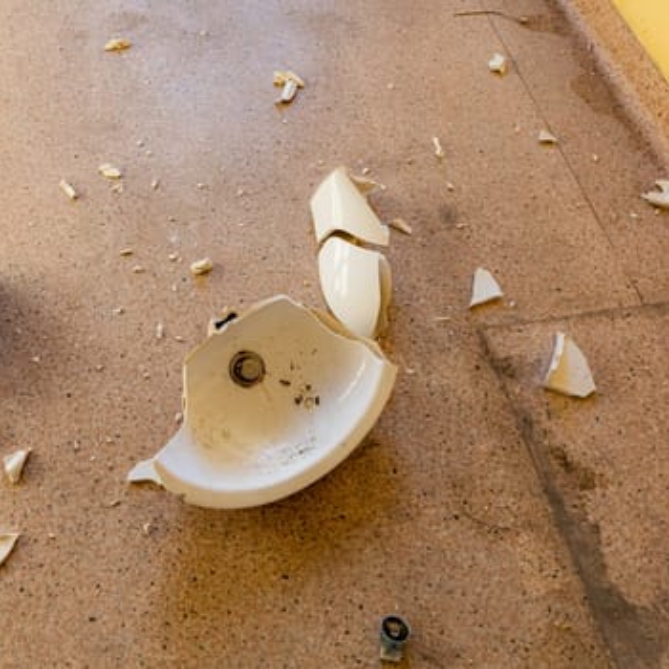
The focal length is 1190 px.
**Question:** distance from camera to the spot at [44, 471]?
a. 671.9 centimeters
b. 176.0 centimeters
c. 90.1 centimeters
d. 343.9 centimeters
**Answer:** b.

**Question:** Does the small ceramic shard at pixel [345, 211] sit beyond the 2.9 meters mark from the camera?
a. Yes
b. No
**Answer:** b.

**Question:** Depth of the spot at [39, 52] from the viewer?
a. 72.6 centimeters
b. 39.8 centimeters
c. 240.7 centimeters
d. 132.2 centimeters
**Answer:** c.

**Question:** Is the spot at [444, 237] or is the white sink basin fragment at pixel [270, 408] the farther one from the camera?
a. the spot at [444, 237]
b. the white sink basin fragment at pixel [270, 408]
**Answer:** a.

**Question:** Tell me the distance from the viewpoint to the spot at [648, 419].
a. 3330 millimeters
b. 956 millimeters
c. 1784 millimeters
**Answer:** c.

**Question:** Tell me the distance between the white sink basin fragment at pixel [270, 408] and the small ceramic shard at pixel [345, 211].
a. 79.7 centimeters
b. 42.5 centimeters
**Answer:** b.

